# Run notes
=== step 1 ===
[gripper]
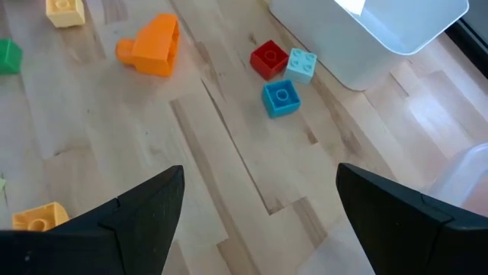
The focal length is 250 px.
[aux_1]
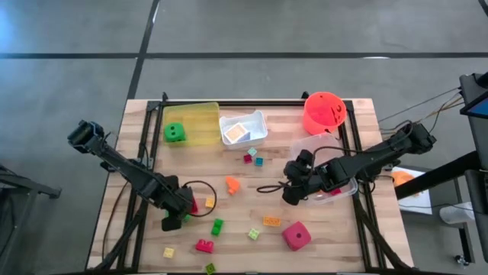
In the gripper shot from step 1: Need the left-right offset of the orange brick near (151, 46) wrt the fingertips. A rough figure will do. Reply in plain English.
Measured sideways from the fingers, the position of the orange brick near (151, 46) is 11 centimetres to the left.
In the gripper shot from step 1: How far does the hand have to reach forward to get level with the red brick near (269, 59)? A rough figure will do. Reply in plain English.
Along the gripper's pointing direction, the red brick near (269, 59) lies ahead of the fingertips by 21 centimetres.
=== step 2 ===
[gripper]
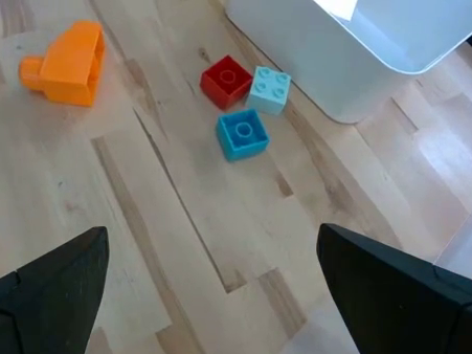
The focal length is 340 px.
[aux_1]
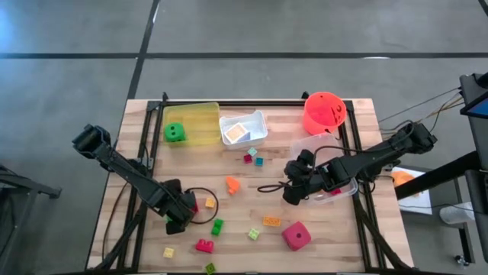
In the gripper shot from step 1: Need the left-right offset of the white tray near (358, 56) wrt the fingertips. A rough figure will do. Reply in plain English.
To be in line with the white tray near (358, 56), the fingertips should slide 11 centimetres to the right.
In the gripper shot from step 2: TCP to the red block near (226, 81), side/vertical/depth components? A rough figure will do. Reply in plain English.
For the tool tip to get to the red block near (226, 81), move it 2 centimetres to the right, 4 centimetres up and 21 centimetres forward.
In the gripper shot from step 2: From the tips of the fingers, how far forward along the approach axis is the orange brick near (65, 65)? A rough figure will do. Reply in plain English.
The gripper's remaining advance to be level with the orange brick near (65, 65) is 18 centimetres.
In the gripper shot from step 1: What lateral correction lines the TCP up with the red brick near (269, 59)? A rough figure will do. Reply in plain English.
The lateral offset of the red brick near (269, 59) from the gripper fingertips is 2 centimetres to the right.
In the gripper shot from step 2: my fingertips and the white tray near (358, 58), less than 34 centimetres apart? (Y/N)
Y
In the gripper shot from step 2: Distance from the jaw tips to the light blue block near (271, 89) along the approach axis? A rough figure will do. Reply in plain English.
The gripper's remaining advance to be level with the light blue block near (271, 89) is 20 centimetres.
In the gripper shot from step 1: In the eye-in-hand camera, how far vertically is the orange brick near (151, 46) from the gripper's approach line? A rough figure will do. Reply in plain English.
In the tool frame, the up-or-down offset from the tool line to the orange brick near (151, 46) is 5 centimetres up.
